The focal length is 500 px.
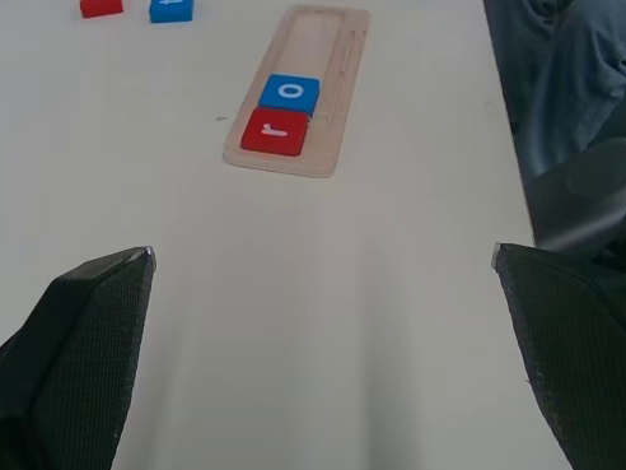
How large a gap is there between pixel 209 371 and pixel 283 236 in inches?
2.70

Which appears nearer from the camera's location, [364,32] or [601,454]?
[601,454]

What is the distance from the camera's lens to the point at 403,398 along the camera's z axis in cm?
18.1

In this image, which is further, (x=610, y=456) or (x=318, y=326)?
(x=318, y=326)

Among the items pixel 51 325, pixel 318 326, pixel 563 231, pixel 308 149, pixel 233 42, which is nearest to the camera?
pixel 51 325

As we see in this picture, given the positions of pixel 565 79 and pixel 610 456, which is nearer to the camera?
pixel 610 456

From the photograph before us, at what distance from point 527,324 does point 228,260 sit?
142 millimetres

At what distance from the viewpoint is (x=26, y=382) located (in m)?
0.058

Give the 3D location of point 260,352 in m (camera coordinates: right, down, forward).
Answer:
(-0.020, 0.044, 0.189)

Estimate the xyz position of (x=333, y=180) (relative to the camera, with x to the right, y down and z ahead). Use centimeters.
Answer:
(1.0, -2.7, 24.5)

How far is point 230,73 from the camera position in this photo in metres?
0.299

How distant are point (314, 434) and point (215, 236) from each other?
95 mm

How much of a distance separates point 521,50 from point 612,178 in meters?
0.674

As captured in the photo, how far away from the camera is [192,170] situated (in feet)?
0.812

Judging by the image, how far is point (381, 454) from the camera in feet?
0.553

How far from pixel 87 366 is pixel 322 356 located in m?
0.128

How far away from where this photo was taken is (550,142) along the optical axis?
0.922m

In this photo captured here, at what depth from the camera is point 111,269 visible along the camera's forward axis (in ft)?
0.265

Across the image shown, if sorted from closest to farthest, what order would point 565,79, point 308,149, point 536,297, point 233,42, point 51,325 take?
point 51,325 < point 536,297 < point 308,149 < point 233,42 < point 565,79

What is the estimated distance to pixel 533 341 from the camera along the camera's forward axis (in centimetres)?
9.2

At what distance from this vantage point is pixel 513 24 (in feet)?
3.149

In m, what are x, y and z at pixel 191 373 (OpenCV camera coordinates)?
(-0.044, 0.051, 0.182)

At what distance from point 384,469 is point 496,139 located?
180 millimetres
